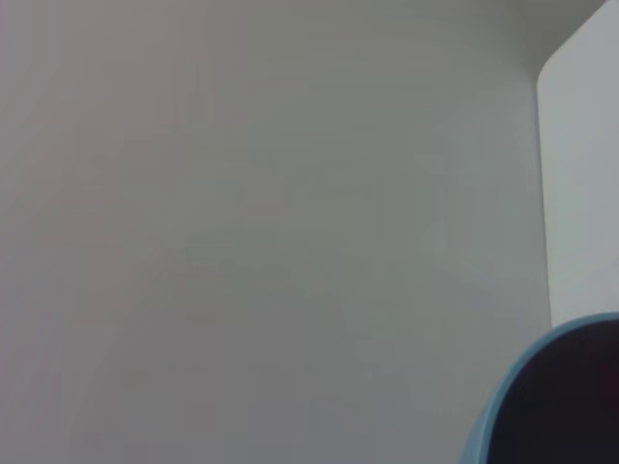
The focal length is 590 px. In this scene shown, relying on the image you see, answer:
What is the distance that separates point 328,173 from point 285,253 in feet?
0.30

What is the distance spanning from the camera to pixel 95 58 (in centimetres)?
44.4

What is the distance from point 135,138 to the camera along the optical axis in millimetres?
434

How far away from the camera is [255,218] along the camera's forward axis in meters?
0.45

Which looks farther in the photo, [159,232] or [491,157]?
[491,157]

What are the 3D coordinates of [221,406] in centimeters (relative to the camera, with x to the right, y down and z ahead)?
(-5.2, 11.0, 37.8)

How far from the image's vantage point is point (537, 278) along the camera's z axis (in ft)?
1.82

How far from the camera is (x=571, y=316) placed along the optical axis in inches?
20.14

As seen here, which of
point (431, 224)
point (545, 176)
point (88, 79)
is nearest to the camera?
point (88, 79)

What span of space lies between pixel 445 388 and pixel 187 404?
0.20 m

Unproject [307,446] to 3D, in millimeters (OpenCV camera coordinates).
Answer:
(3, 139, 389)

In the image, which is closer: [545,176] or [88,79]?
[88,79]

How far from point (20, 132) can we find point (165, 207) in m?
0.11

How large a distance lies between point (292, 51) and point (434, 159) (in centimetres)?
16.9

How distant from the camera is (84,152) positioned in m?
0.41

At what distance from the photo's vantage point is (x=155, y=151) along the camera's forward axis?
437 millimetres

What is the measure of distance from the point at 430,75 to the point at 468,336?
11.28 inches

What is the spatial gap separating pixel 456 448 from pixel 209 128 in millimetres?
306

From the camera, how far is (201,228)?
1.402ft

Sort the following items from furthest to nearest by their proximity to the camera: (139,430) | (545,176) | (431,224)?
(545,176) → (431,224) → (139,430)

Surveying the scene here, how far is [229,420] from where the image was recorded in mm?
376

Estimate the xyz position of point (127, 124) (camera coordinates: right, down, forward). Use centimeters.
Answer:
(-12.9, -8.1, 43.6)

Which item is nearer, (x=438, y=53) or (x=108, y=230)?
(x=108, y=230)
